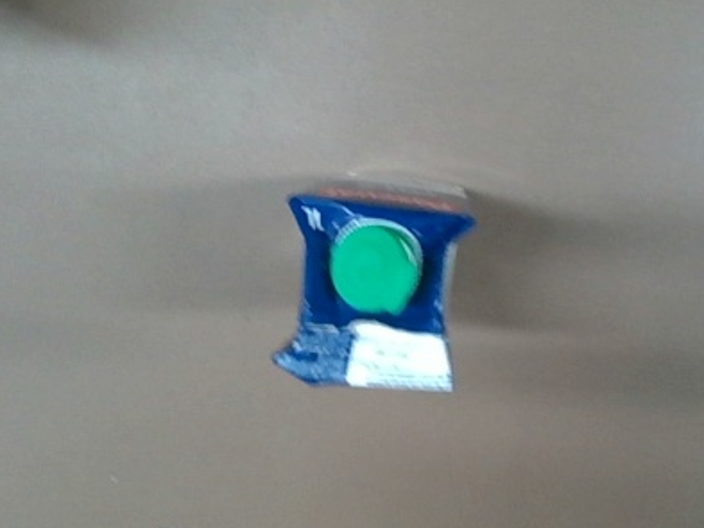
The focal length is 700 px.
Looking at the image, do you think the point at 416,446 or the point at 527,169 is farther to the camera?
the point at 416,446

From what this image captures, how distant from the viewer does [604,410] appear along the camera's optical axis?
1.508 ft

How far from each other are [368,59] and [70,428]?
0.325 m

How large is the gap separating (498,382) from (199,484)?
226 mm

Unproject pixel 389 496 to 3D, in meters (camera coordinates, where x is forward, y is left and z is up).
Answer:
(0.488, -0.027, -0.167)

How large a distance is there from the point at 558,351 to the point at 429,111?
0.180 metres

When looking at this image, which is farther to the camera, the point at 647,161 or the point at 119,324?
the point at 119,324

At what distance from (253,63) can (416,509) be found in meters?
0.320

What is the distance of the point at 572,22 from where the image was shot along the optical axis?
1.381ft

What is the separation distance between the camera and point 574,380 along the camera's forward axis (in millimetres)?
458

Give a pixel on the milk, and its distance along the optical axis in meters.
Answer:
(373, 292), 0.254 meters

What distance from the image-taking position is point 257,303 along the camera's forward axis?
0.475 metres

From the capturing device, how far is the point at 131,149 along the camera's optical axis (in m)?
0.467

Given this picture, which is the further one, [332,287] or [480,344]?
[480,344]

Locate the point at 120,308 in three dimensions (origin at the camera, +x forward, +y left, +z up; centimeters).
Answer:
(48.6, 15.3, -3.1)

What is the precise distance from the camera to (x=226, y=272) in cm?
47.4

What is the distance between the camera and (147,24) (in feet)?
1.482

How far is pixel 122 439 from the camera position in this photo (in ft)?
1.650
